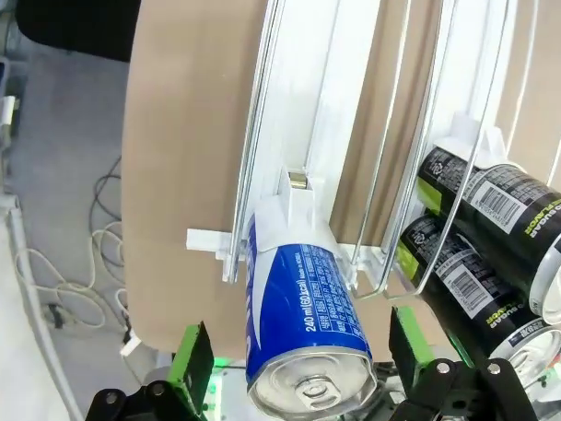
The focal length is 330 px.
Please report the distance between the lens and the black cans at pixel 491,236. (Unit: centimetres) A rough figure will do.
~14 cm.
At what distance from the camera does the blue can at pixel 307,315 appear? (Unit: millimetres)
~121 mm.
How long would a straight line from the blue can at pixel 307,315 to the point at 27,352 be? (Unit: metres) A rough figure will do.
~1.82 m.
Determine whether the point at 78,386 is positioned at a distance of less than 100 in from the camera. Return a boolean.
True
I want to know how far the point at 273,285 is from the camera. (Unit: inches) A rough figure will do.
~6 in.
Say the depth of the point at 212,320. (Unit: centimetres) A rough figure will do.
~28 cm.
